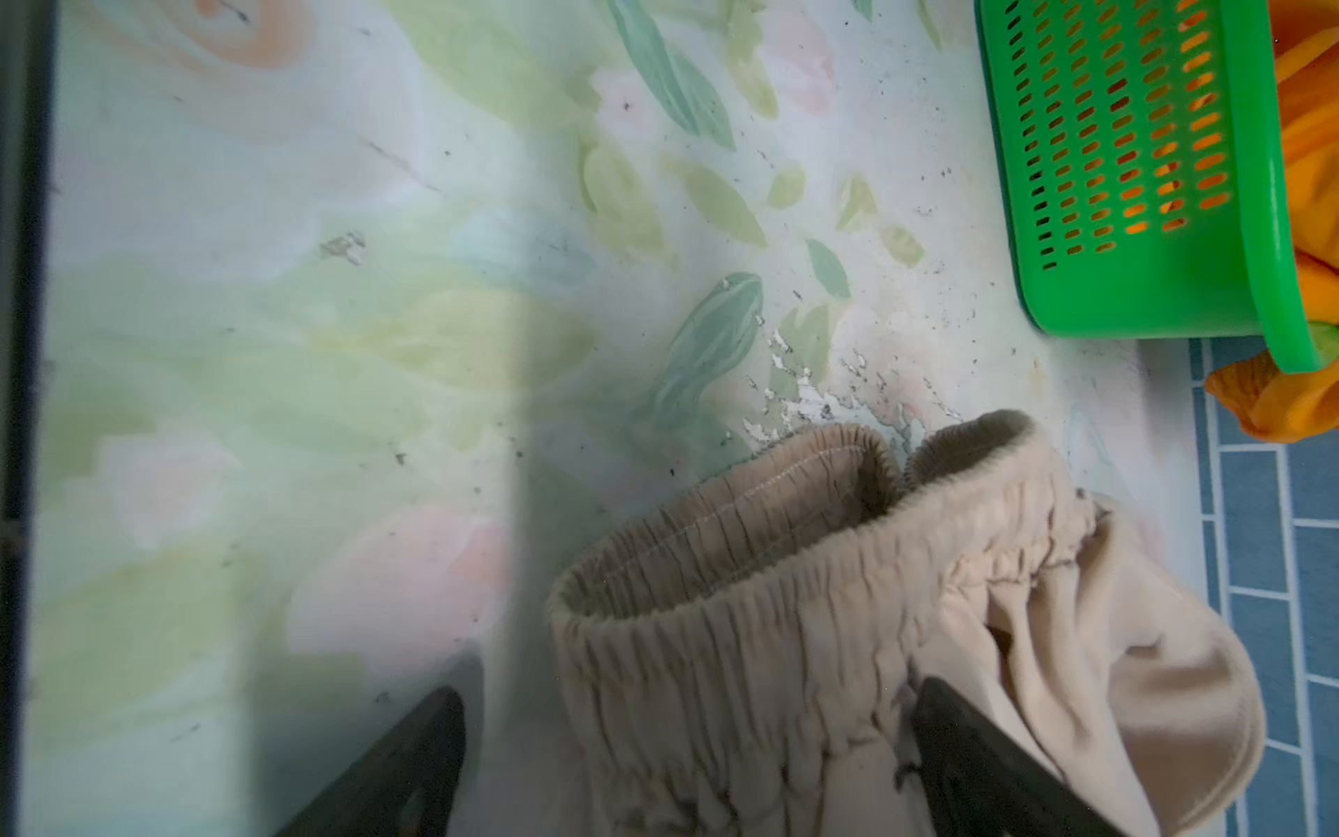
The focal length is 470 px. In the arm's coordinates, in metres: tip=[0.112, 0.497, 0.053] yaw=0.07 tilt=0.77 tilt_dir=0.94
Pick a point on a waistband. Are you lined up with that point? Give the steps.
Waistband: at (762, 593)
Going straight down, the gripper lands at: (673, 704)
Error right in the picture: about 0.008 m
Error up in the picture: about 0.023 m
Picture right, in the arm's axes = (cos(yaw), sin(yaw)) = (cos(0.07), sin(0.07)) = (0.998, 0.070)
Picture up, in the arm's axes = (-sin(yaw), cos(yaw)) = (-0.070, 0.998)
Move = error right * picture right + error up * picture up = 0.008 * (0.998, 0.070) + 0.023 * (-0.070, 0.998) = (0.006, 0.024) m
Goal = tip + move = (0.112, 0.497) + (0.006, 0.024) = (0.118, 0.521) m
Distance to move = sqrt(0.006^2 + 0.024^2) = 0.025 m
Lined up (within 0.02 m)? 0.025 >= 0.02, so no
